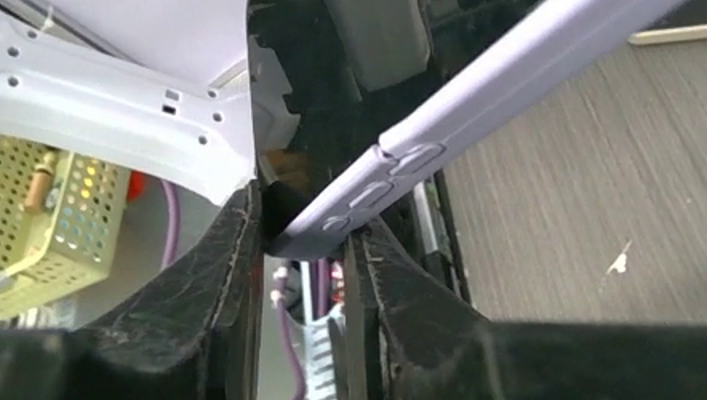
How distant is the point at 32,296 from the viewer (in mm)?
748

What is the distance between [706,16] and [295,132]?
0.401 metres

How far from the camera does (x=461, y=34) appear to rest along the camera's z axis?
0.280 ft

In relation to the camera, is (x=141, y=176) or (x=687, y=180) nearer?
(x=687, y=180)

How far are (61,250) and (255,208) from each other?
0.610 m

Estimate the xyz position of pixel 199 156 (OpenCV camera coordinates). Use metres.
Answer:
(-0.091, -0.026, 0.403)

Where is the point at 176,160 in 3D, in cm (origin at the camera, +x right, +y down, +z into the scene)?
(-10.5, -2.3, 40.4)

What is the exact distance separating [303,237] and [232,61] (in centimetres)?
69.6

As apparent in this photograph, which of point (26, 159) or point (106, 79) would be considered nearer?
point (106, 79)

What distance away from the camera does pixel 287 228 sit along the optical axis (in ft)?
0.443

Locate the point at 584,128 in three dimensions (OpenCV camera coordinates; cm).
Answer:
(15.7, -4.9, 47.6)

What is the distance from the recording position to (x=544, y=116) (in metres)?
0.500

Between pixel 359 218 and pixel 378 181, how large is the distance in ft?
0.058

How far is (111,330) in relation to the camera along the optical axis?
76mm

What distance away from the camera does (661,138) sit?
438 mm

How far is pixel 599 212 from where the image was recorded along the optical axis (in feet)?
1.462

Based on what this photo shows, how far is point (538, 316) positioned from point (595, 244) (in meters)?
0.057

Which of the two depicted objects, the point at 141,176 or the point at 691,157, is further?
the point at 141,176

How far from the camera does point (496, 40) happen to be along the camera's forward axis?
7.8 cm

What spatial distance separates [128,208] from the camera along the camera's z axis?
32.36 inches

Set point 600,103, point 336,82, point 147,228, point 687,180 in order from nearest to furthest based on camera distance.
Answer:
1. point 336,82
2. point 687,180
3. point 600,103
4. point 147,228

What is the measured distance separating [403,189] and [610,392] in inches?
2.99

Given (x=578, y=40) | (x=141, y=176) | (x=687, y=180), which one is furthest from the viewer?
(x=141, y=176)
